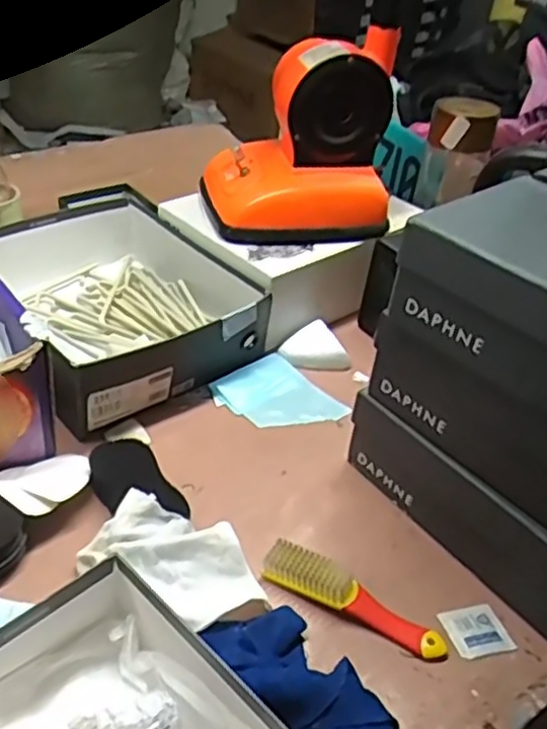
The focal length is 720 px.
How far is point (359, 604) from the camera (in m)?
0.59
